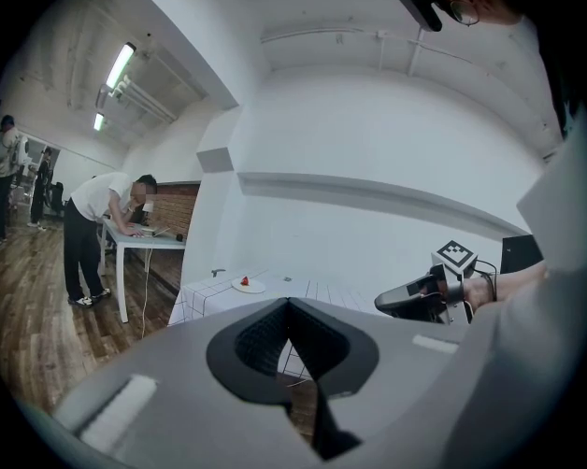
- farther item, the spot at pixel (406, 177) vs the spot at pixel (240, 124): spot at pixel (240, 124)
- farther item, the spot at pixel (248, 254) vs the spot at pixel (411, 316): spot at pixel (248, 254)
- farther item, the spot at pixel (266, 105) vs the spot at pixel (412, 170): spot at pixel (266, 105)
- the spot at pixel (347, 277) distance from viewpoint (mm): 943
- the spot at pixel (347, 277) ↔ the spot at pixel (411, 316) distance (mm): 827
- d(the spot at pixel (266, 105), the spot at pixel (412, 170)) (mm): 1432
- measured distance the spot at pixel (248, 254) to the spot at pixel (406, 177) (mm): 1313
